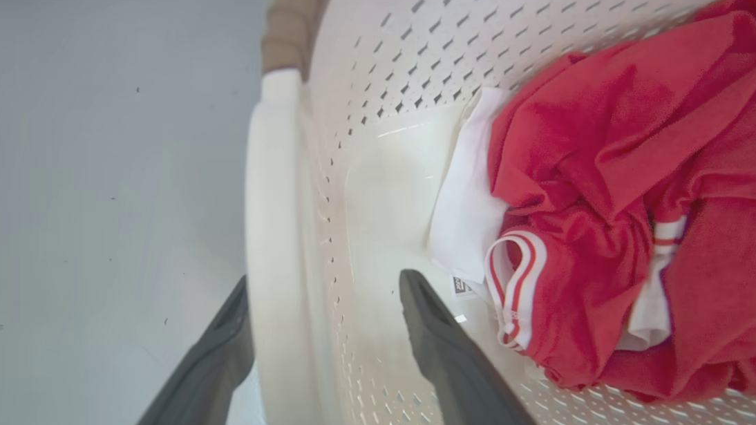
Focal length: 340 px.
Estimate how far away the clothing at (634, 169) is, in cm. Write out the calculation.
Real size ≈ 17.8 cm
Edge pixels: (634, 41), (634, 392)
Apparent size = 392 - 41 = 351 px
Distance = focal length * real size / apparent size = 340 * 17.8 / 351 = 17.2 cm
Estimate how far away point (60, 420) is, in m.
0.22
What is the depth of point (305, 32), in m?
0.07
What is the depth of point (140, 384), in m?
0.22
